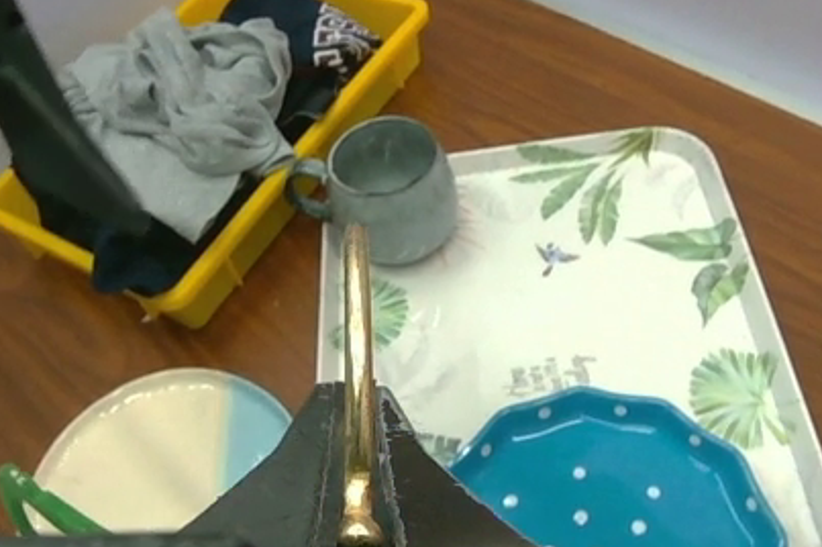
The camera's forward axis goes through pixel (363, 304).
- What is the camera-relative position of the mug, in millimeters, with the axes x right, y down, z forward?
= (16, -96, 597)
